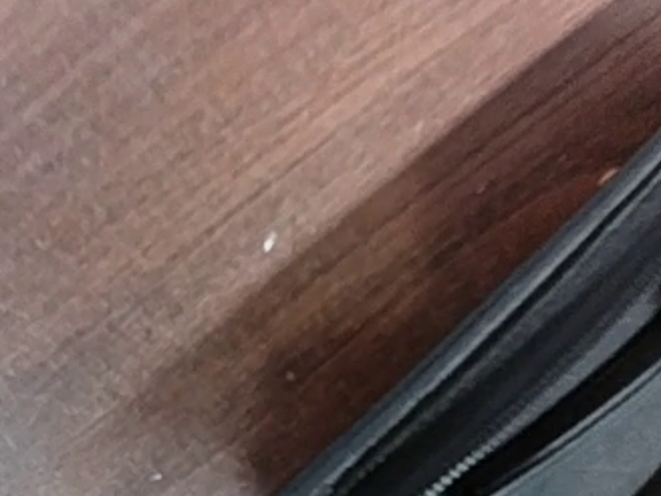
How far back from the lens is the point at <420, 355>?
a: 15 centimetres
b: 32 centimetres
c: 7 centimetres
d: 3 centimetres
a
Estimate the distance between the camera and the point at <357, 494>.
a: 11 centimetres
b: 21 centimetres
a
Which lies at a shorter distance from the camera: the point at <645, 138> or the point at <208, 257>?
a: the point at <645, 138>
b: the point at <208, 257>
b
how far away is the point at <170, 71> from the camera in this shot
a: 6 centimetres
b: 9 centimetres
c: 22 centimetres
d: 14 centimetres
d
